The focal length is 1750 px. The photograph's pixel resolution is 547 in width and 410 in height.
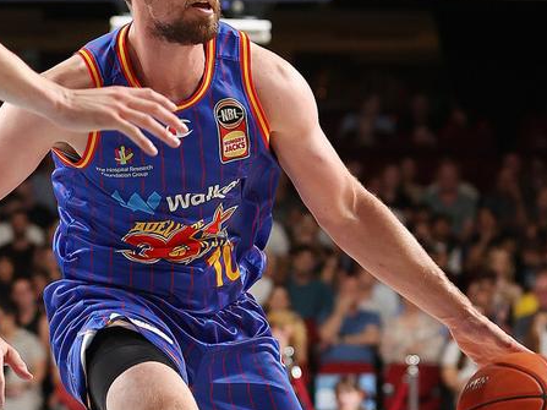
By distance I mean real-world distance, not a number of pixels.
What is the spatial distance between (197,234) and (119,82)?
0.45 metres

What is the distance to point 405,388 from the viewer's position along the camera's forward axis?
12076 mm

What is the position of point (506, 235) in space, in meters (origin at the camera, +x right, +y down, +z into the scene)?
(1.89, 0.24, 14.52)

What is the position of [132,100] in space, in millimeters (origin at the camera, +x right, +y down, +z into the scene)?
(-283, -210, 3516)

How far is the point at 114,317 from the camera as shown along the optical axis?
441 centimetres

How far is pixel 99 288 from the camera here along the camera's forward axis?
457 cm

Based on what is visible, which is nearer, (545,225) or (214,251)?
(214,251)

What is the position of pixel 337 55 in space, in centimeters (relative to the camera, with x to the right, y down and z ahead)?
(87, -206, 2417)

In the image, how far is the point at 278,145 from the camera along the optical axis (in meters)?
4.57

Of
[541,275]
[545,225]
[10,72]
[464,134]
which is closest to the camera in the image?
[10,72]

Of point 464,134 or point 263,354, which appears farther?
point 464,134

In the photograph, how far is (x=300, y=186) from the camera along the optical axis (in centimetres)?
468

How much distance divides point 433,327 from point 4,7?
11206 millimetres

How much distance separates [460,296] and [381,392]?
762cm

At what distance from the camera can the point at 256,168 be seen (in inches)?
180

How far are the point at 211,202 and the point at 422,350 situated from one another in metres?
8.09

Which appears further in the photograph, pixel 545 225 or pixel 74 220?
pixel 545 225

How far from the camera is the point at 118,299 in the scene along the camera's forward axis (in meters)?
4.51

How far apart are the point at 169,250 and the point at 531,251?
968 cm

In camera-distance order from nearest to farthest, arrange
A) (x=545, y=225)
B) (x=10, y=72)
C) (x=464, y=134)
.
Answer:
1. (x=10, y=72)
2. (x=545, y=225)
3. (x=464, y=134)

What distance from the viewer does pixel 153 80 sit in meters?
4.55

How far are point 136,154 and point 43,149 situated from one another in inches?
9.4

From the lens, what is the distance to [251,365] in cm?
451
